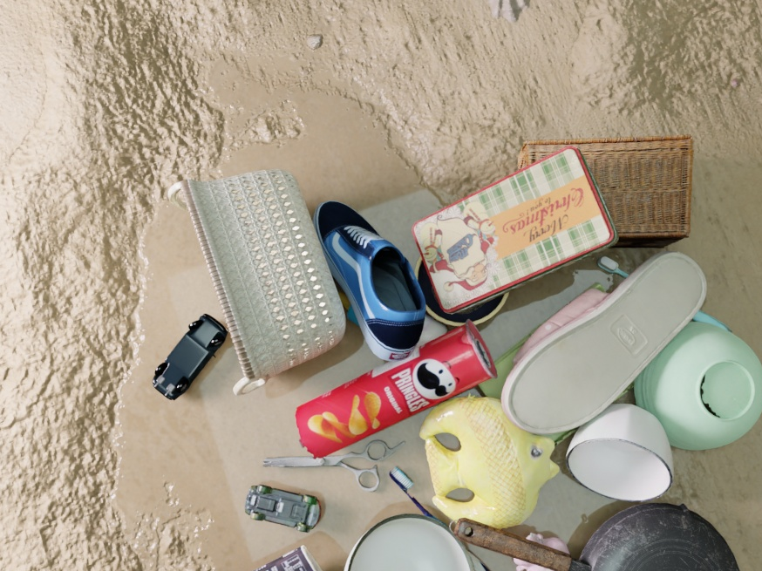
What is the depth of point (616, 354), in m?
0.869
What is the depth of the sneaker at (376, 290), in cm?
90.9
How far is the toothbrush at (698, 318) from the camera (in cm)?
96.2
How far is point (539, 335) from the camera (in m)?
0.923
